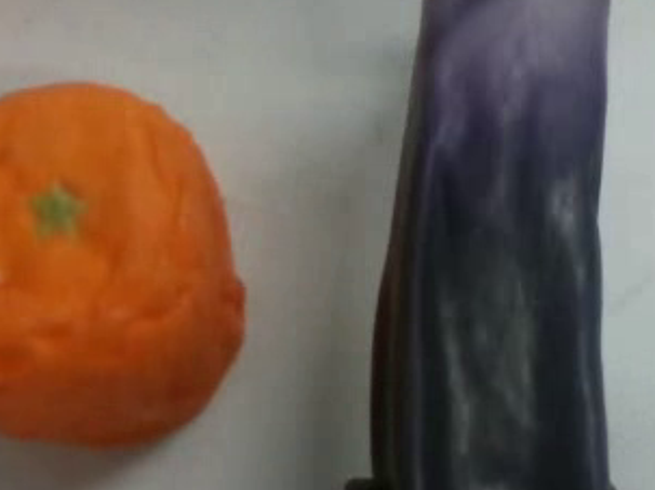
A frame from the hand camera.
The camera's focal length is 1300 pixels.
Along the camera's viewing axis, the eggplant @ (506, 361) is 6.5 inches out.
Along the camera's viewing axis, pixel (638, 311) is 9.8 inches out.
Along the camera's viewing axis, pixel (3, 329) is 7.9 inches out.
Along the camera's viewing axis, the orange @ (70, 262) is 8.0 inches out.
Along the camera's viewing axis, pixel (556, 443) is 6.3 inches out.
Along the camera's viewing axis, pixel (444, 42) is 7.3 inches out.
